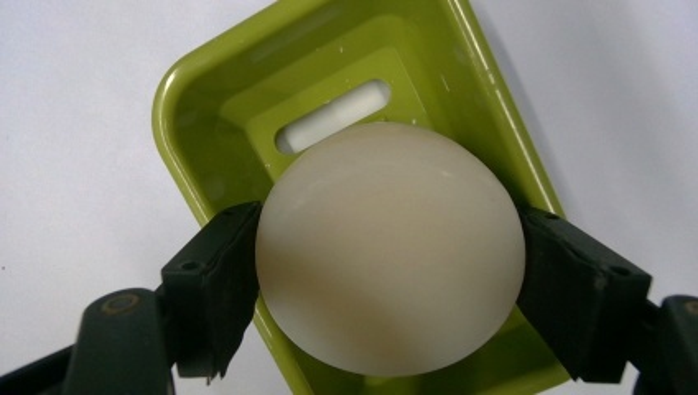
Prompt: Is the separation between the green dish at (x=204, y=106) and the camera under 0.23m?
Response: yes

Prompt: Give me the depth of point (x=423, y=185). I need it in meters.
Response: 0.073m.

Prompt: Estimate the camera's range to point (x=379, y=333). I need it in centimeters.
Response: 8.1cm from the camera.

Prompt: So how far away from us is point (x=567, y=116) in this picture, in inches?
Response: Point (x=567, y=116) sits about 4.8in away.

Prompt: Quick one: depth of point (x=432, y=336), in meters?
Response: Its depth is about 0.081m.

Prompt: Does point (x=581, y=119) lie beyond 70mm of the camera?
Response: yes

